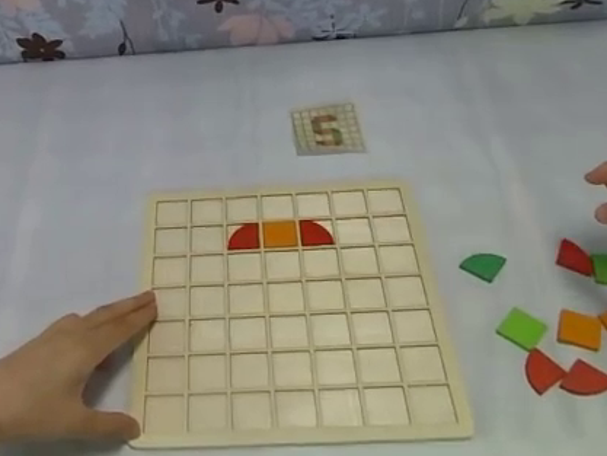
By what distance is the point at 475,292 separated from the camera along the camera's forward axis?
0.55m

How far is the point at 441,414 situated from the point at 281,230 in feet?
0.60

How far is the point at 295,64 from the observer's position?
706mm

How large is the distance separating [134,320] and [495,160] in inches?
13.06

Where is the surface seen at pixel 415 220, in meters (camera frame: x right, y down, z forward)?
(0.088, -0.009, 0.589)

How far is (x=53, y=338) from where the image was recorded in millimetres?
459

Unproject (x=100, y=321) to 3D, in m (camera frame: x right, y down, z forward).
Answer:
(-0.141, 0.071, 0.490)

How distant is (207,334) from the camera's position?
1.736ft

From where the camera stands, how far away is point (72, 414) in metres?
0.44

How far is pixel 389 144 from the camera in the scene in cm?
63.6

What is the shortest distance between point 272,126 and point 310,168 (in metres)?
0.07

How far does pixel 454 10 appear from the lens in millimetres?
700

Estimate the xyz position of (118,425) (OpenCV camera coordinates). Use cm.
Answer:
(-12.0, 13.9, 47.0)

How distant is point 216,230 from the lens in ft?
1.91

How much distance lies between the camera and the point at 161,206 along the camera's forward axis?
0.59 metres
